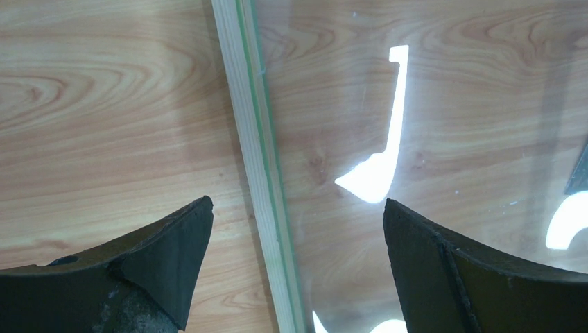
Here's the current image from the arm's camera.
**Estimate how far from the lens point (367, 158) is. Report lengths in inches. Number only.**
10.0

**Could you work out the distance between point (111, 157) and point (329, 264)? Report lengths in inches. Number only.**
8.0

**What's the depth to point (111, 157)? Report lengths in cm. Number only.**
21.6

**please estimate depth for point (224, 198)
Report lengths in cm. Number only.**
24.2

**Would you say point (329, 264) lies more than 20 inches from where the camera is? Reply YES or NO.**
NO.

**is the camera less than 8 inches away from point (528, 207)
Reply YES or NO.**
NO.

